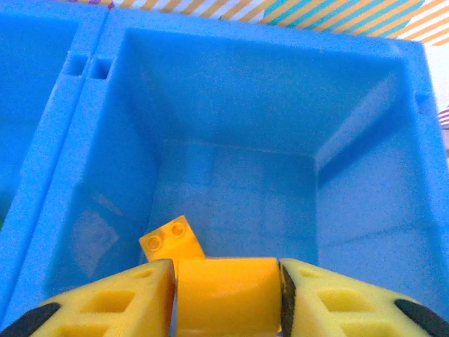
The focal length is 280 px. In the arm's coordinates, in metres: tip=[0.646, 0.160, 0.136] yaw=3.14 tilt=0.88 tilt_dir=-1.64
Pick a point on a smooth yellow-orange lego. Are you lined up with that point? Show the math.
Smooth yellow-orange lego: at (224, 303)
Where the gripper would land if lowered vertically: (225, 273)
Gap right in the picture ≈ -0.001 m
Gap up in the picture ≈ -0.009 m
Picture right, in the arm's axes = (cos(yaw), sin(yaw)) = (cos(3.14), sin(3.14)) = (-1.000, 0.002)
Picture up, in the arm's axes = (-sin(yaw), cos(yaw)) = (-0.002, -1.000)
Move = gap right · picture right + gap up · picture up = -0.001 · (-1.000, 0.002) + (-0.009) · (-0.002, -1.000) = (0.001, 0.009) m
New position = tip + move = (0.646, 0.160) + (0.001, 0.009) = (0.647, 0.169) m
Length of the move = √(0.001² + 0.009²) = 0.009 m
Lined up (within 0.02 m)? 0.009 < 0.02, so yes
